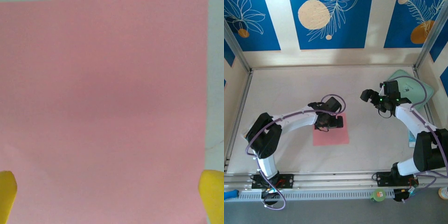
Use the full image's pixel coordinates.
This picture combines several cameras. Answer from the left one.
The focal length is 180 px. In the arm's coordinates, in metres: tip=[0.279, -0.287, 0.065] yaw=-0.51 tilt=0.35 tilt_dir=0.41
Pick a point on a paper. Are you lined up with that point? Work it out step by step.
Paper: pixel (85, 103)
Spot straight below the gripper: (92, 146)
Gap right in the image ≈ -0.005 m
Gap up in the image ≈ 0.034 m
Image right, in the arm's axes = (cos(yaw), sin(yaw)) = (cos(-0.51), sin(-0.51)) = (0.873, -0.488)
Image up, in the arm's axes = (-sin(yaw), cos(yaw)) = (0.488, 0.873)
Move = gap right * image right + gap up * image up = -0.005 * (0.873, -0.488) + 0.034 * (0.488, 0.873) = (0.012, 0.032) m
Target = tip + move = (0.279, -0.287) + (0.012, 0.032) = (0.291, -0.255) m
Distance to move = sqrt(0.012^2 + 0.032^2) = 0.034 m
Lined up (within 0.02 m)? 0.034 >= 0.02, so no
